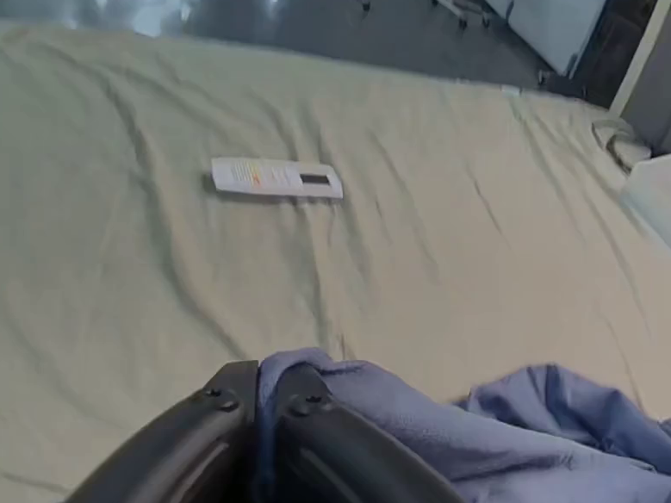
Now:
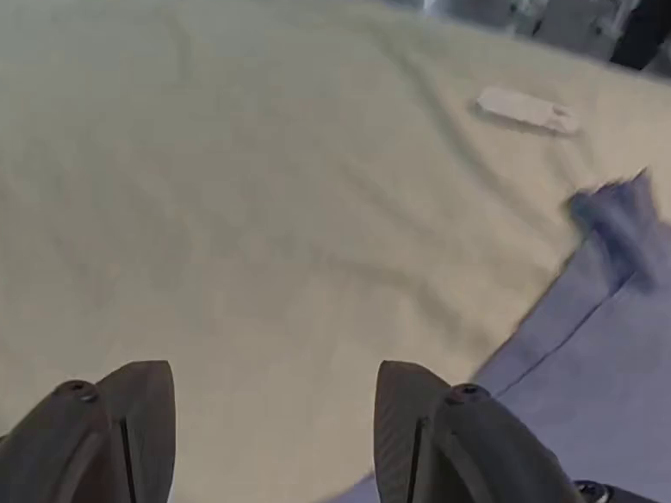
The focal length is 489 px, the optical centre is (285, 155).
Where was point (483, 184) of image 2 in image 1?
[182, 314]
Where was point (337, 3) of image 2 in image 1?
[80, 44]
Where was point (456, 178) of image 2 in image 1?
[145, 312]
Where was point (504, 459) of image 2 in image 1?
on the gripper
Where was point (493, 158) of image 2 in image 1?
[206, 266]
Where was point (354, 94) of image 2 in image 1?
[49, 192]
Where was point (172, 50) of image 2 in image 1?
out of view
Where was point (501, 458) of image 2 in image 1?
on the gripper
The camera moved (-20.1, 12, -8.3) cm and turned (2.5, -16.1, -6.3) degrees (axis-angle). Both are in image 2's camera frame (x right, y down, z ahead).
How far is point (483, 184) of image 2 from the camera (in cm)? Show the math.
In image 1: (182, 314)
Lens distortion: too large to triangulate
Depth by eye: about 49.3 cm
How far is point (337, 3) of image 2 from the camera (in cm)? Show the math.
In image 1: (80, 44)
Lens distortion: too large to triangulate
Depth by eye: about 93.3 cm
